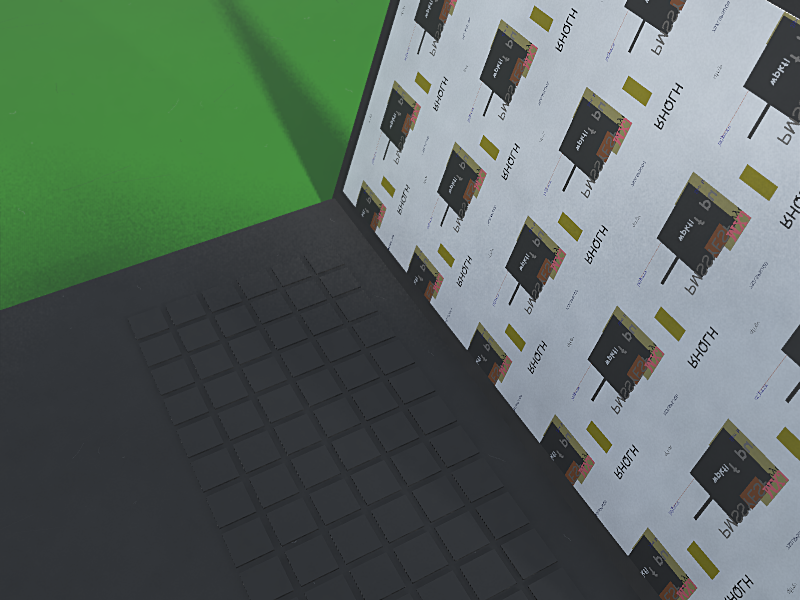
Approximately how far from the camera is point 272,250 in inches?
18.05

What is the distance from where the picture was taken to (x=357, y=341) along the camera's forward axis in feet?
1.358

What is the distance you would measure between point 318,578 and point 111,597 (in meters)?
0.078

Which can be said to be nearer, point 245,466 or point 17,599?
point 17,599

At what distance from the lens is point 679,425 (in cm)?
30.1

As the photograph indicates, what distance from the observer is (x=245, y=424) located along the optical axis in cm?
37.9

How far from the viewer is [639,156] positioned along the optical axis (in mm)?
304

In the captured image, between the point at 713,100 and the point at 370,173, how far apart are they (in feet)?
0.694

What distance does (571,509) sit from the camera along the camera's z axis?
0.351m

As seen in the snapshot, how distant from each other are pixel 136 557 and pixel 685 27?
0.917 ft

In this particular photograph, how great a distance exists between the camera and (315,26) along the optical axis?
0.648 meters

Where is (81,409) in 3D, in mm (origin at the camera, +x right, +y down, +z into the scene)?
(-143, 49, 386)

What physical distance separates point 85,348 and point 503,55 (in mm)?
236

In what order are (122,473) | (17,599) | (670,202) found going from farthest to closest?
(122,473), (17,599), (670,202)

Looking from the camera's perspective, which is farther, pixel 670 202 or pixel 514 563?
pixel 514 563

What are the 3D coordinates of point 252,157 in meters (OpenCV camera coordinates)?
(-0.092, -0.089, 0.535)

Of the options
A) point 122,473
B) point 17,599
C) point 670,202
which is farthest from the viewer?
point 122,473

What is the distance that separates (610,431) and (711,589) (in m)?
0.065

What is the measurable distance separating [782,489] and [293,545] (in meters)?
0.181

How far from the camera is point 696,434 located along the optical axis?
0.969ft

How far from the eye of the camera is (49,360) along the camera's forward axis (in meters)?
0.406

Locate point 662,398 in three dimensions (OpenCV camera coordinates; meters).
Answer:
(0.094, 0.035, 0.306)
